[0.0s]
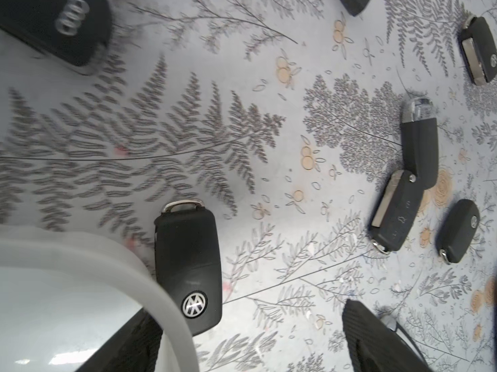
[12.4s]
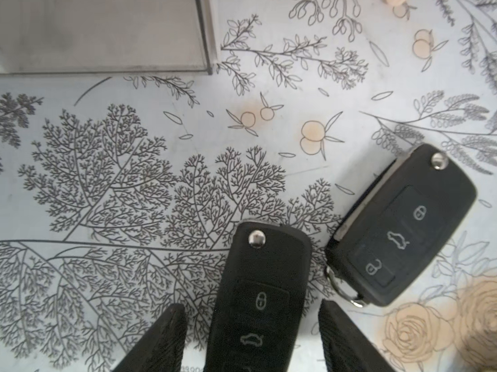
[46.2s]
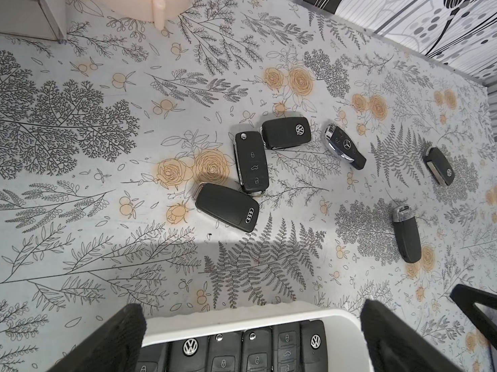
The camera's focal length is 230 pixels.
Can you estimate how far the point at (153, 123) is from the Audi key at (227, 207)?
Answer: 0.109 m
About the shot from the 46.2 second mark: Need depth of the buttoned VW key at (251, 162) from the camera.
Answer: 0.248 m
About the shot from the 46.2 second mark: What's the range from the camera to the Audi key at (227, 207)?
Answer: 0.230 m
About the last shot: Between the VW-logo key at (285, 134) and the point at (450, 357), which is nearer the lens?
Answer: the VW-logo key at (285, 134)
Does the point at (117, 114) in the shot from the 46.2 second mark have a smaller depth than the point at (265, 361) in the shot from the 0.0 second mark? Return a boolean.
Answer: false
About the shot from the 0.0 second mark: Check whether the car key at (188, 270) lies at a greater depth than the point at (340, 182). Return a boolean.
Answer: false
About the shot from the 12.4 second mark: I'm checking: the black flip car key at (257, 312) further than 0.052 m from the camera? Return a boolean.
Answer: true
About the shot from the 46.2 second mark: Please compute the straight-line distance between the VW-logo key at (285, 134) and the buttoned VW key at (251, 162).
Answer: 0.058 m
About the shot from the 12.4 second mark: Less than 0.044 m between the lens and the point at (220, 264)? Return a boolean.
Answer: false
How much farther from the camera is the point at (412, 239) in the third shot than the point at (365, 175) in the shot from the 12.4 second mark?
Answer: 0.230 m
